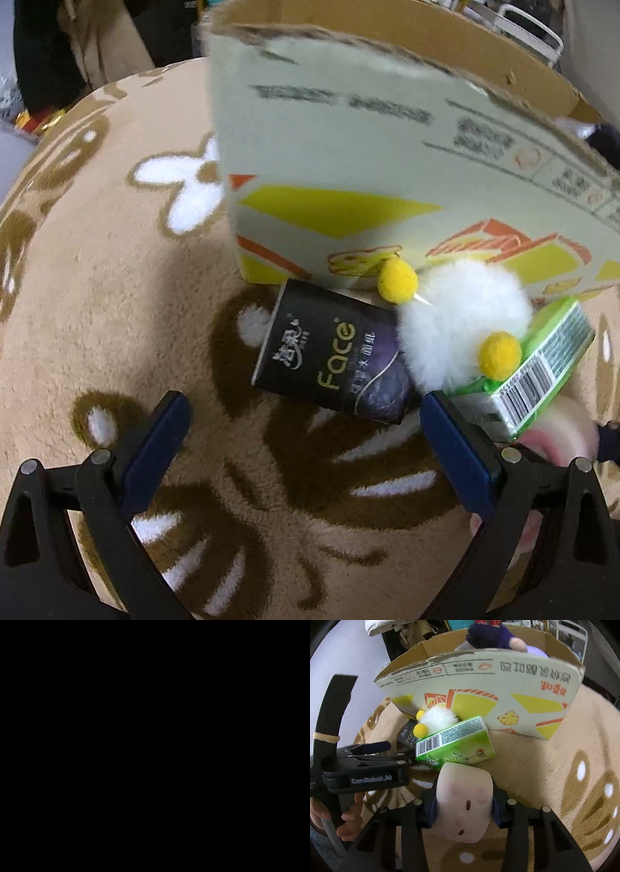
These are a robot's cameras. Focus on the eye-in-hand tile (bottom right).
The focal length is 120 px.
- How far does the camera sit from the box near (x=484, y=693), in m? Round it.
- Approx. 0.10 m
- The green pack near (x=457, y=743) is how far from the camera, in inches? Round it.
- Approx. 4 in
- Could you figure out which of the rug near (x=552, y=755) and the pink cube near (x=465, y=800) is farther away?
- The rug
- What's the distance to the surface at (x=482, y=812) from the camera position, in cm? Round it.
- Approx. 8 cm
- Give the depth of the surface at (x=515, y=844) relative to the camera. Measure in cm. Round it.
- Approx. 4 cm
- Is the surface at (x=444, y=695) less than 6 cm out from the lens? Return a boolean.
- False
